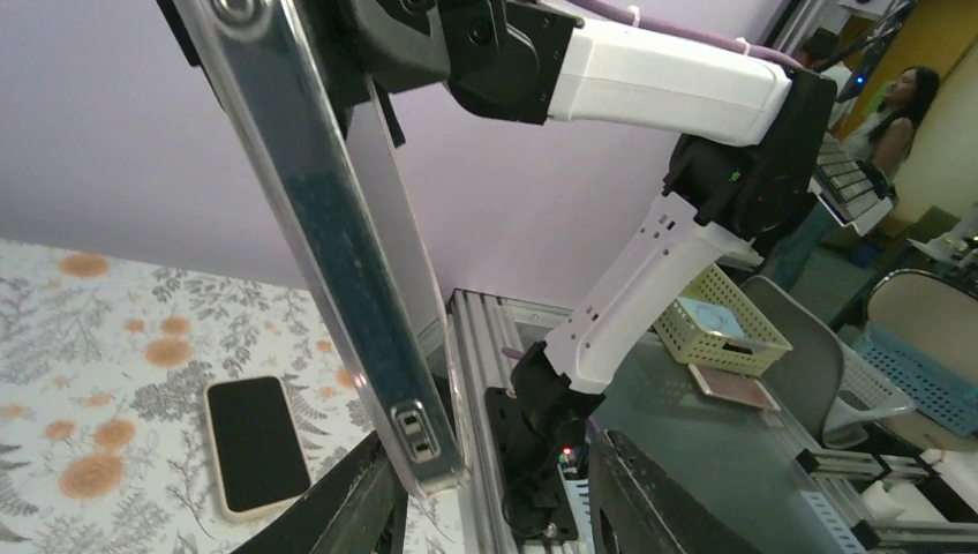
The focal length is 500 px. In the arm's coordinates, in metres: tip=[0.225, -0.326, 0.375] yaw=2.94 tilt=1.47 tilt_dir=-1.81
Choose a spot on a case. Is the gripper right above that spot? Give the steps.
Case: at (270, 74)
Going straight down, the gripper lands: below the picture
Error right in the picture ≈ -0.046 m
Error up in the picture ≈ -0.007 m, ignoring height (the point only appears above the landing spot because of the viewpoint)
Picture right, in the arm's axes = (cos(yaw), sin(yaw)) = (cos(2.94), sin(2.94)) = (-0.980, 0.200)
Picture up, in the arm's axes = (-sin(yaw), cos(yaw)) = (-0.200, -0.980)
Move = error right × picture right + error up × picture up = -0.046 × (-0.980, 0.200) + (-0.007) × (-0.200, -0.980) = (0.046, -0.002) m
Goal = tip + move = (0.225, -0.326) + (0.046, -0.002) = (0.271, -0.328) m
Distance to move = √(0.046² + (-0.002)²) = 0.046 m
Lined up (within 0.02 m)? 0.046 ≥ 0.02, so no
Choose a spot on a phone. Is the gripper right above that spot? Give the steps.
Phone: at (256, 449)
Going straight down, the gripper lands: below the picture
Error right in the picture ≈ -0.119 m
Error up in the picture ≈ 0.247 m
Picture right, in the arm's axes = (cos(yaw), sin(yaw)) = (cos(2.94), sin(2.94)) = (-0.980, 0.200)
Picture up, in the arm's axes = (-sin(yaw), cos(yaw)) = (-0.200, -0.980)
Move = error right × picture right + error up × picture up = -0.119 × (-0.980, 0.200) + 0.247 × (-0.200, -0.980) = (0.067, -0.266) m
Goal = tip + move = (0.225, -0.326) + (0.067, -0.266) = (0.292, -0.592) m
Distance to move = √(0.067² + (-0.266)²) = 0.274 m
Lined up (within 0.02 m)? 0.274 ≥ 0.02, so no
